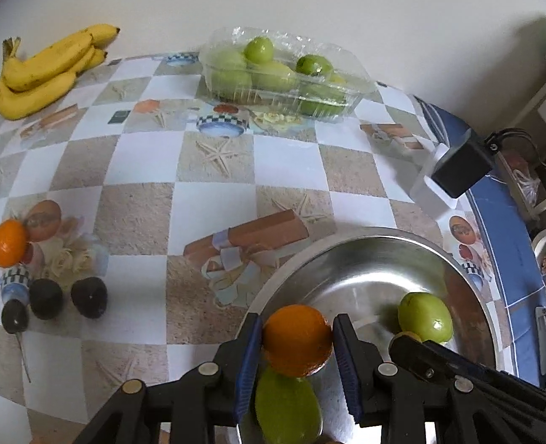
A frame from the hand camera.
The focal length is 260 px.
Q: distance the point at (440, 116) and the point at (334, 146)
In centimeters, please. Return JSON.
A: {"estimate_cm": 31.6}
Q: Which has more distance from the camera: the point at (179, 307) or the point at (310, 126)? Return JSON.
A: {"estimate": "point at (310, 126)"}
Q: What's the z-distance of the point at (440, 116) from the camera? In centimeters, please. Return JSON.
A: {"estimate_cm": 39.6}
